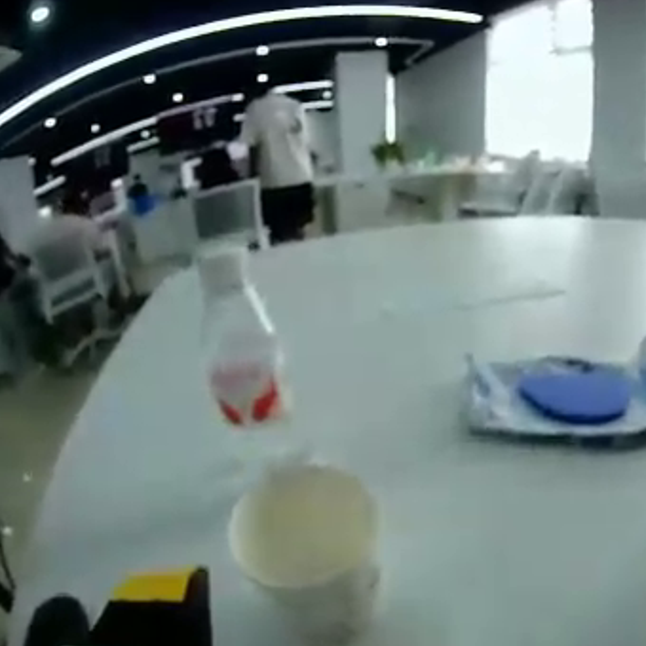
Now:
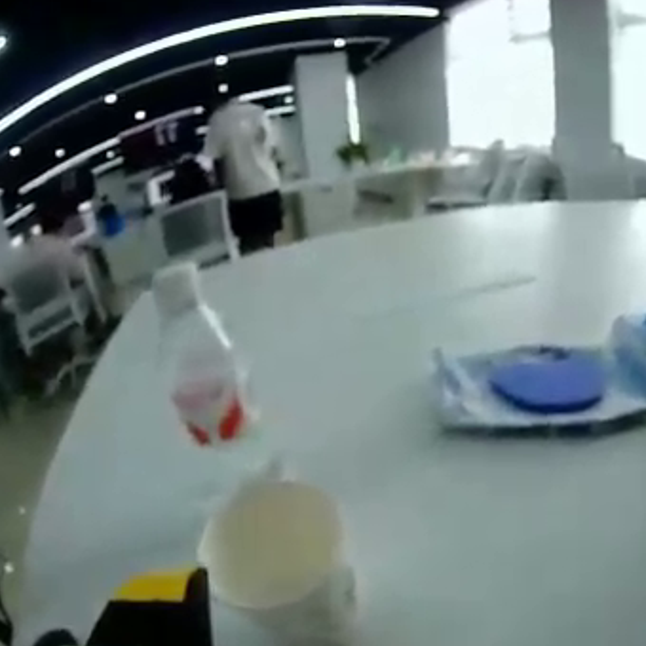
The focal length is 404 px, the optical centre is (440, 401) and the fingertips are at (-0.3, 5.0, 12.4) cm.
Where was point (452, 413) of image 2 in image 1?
[480, 417]
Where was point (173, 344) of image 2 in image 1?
[217, 323]
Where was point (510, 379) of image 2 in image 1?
[539, 387]
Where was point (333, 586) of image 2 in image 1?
[359, 571]
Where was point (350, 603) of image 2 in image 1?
[372, 590]
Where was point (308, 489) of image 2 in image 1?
[342, 475]
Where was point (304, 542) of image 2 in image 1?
[336, 526]
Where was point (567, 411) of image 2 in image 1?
[592, 423]
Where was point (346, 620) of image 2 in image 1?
[366, 606]
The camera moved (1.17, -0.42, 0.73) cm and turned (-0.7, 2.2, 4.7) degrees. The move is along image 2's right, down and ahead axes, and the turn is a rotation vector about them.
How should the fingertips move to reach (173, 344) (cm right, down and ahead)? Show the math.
In image 1: (217, 323)
Lens distortion: too large to triangulate
Estimated depth ≈ 20.3 cm
Right of the camera ≈ -16.1 cm
Down from the camera ≈ -3.4 cm
From the fingertips = (right, down, depth) − fingertips = (-16.1, -3.4, 20.3) − (-0.3, 5.0, 12.4) = (-15.8, -8.4, 7.9) cm
Is that point where the fingertips would close? no
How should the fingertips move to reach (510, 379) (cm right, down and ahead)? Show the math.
In image 1: (539, 387)
Lens distortion: too large to triangulate
Estimated depth ≈ 36.7 cm
Right of the camera = (x − centre x) × depth / focal length = (510 − 440) × 36.7 / 404 = 6.4 cm
Down from the camera = (y − centre y) × depth / focal length = (379 − 401) × 36.7 / 404 = -2.0 cm
From the fingertips = (right, down, depth) − fingertips = (6.4, -2.0, 36.7) − (-0.3, 5.0, 12.4) = (6.7, -7.0, 24.3) cm
Is that point where the fingertips would close? no
